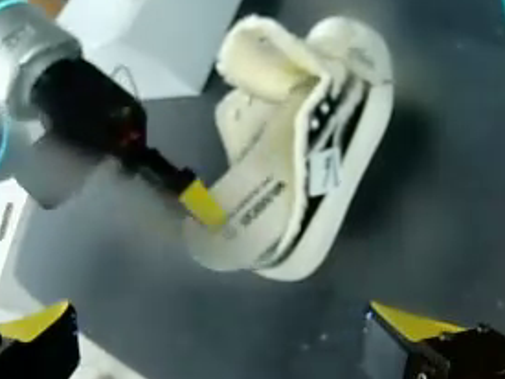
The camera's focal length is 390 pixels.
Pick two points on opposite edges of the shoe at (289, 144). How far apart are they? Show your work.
Physical size: about 13.3 cm
Edge pixels: (219, 131), (370, 160)
Size in the image = sqrt((370 - 219)^2 + (160 - 131)^2) = 154 px
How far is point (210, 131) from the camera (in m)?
0.48
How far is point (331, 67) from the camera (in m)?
0.29
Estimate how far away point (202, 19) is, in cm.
51.7
